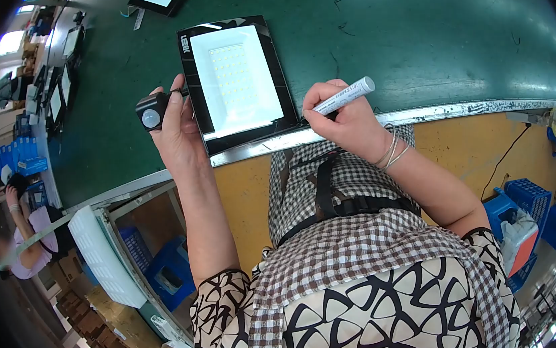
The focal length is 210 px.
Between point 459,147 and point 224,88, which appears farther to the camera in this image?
point 459,147

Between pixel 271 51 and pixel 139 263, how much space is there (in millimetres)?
2173

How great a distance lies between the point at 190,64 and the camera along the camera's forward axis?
0.218 meters

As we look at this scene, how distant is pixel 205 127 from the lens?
0.781ft

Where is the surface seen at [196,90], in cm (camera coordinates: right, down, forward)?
(-10.2, -10.3, 22.7)

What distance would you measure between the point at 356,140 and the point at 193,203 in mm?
214

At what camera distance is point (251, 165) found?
3.803 feet

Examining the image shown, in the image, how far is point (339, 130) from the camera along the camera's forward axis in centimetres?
21.7

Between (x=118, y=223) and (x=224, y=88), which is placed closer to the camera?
(x=224, y=88)

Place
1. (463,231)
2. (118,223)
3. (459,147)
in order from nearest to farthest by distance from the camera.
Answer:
(463,231) → (459,147) → (118,223)

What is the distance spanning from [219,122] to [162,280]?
1346mm

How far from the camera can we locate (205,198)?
0.258 meters

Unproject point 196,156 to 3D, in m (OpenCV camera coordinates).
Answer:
(-0.101, -0.022, 0.241)

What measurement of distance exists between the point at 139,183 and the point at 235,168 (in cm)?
79.8

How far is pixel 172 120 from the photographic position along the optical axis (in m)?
0.208

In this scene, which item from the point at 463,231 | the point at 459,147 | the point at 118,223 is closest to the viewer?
the point at 463,231

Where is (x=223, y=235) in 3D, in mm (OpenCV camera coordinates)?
(-81, 90, 287)

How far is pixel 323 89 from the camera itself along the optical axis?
210mm

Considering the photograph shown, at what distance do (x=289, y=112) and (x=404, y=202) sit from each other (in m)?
0.222

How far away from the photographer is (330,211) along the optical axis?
27.1 centimetres

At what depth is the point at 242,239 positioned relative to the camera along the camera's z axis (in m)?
1.346

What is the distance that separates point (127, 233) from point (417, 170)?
218.5 centimetres
